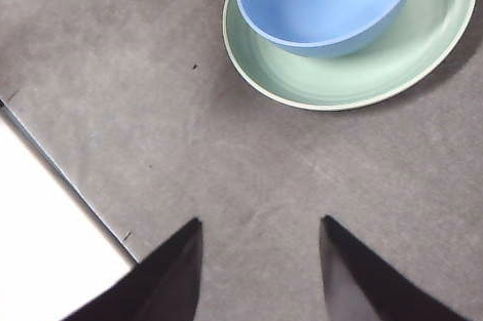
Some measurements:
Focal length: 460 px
Is the green plate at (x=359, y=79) sitting left or right of the fingertips?
right
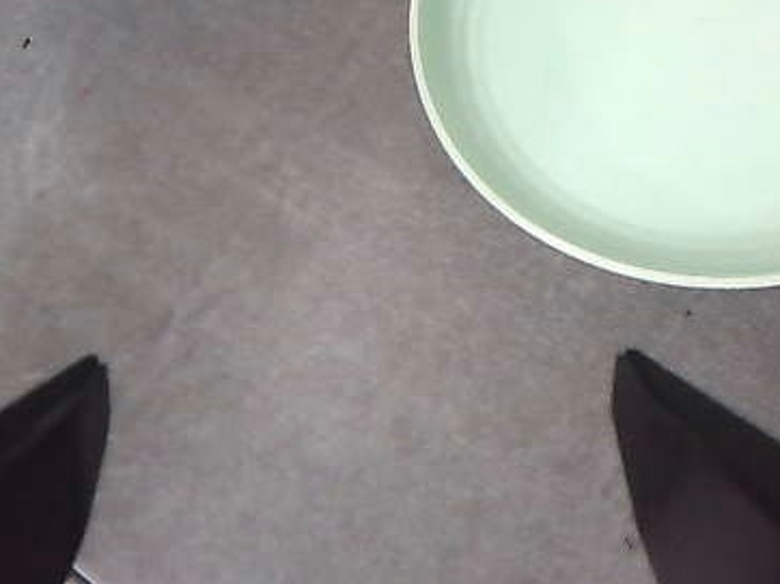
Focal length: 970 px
Is the green plate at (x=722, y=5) sitting left or right of the fingertips?
right
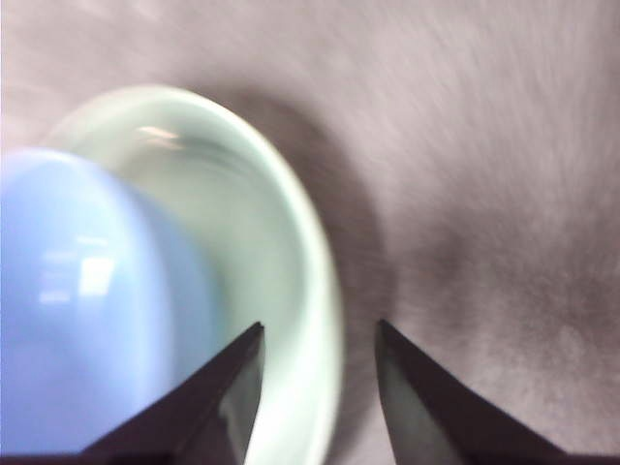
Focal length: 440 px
Is the green plate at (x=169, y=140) sitting left or right of the fingertips?
left
